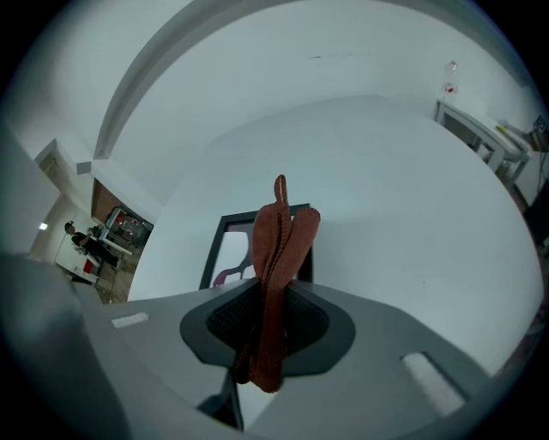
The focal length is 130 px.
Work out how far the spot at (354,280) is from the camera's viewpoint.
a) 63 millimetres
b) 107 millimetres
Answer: b) 107 millimetres
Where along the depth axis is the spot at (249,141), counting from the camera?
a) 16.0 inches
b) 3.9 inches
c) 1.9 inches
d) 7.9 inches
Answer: a) 16.0 inches
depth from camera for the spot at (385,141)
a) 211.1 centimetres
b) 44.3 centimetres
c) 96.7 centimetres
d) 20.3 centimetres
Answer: d) 20.3 centimetres
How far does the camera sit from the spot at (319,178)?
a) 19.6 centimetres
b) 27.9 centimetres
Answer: a) 19.6 centimetres
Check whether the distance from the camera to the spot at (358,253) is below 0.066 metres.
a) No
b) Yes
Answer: a) No
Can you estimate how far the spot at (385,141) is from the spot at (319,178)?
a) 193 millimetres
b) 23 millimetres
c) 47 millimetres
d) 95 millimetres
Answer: a) 193 millimetres
